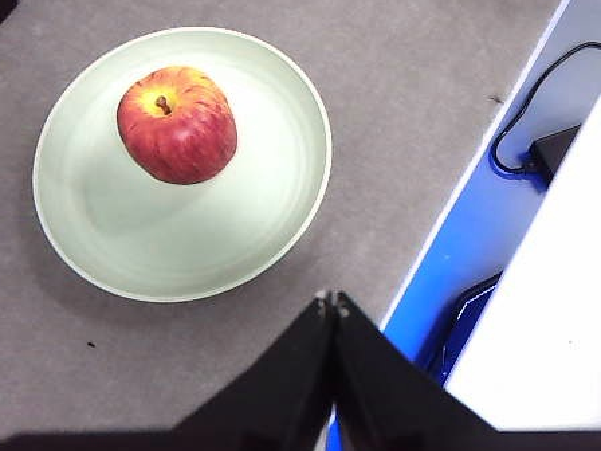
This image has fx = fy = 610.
depth reading for the apple @ (177,122) (millimetres) ... 374
closest between point (319,338) and the plate @ (254,218) ... point (319,338)
point (142,325) camera range (millimetres) ... 408
depth to point (118,155) (millimetres) ... 440
point (98,138) observed depth (millimetres) ... 444
point (128,426) camera depth (millimetres) ... 390
estimated depth of point (346,214) (millimetres) ... 416
d(the plate @ (254,218), the apple @ (177,122)) (millimetres) ... 84
